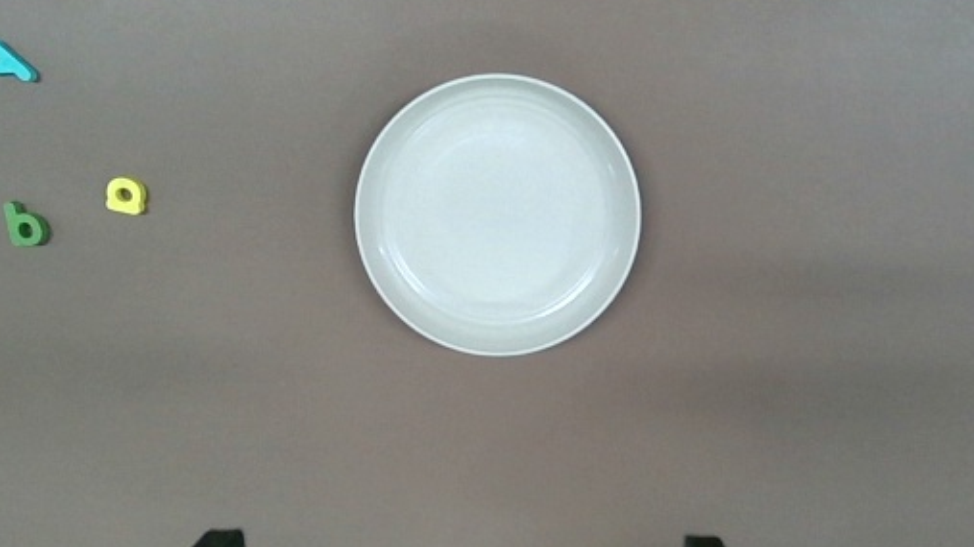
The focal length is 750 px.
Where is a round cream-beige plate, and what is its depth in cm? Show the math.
Position in the image: (496, 214)
Opposite edges: (354, 215), (642, 215)
Span in the image = 642 - 354 = 288 px
Actual span ≈ 20.0 cm
Distance = focal length * actual span / span in the image = 750 * 20.0 / 288 = 52.1 cm
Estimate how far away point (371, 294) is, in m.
0.554
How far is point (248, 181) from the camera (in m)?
0.533
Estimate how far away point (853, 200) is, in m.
0.535
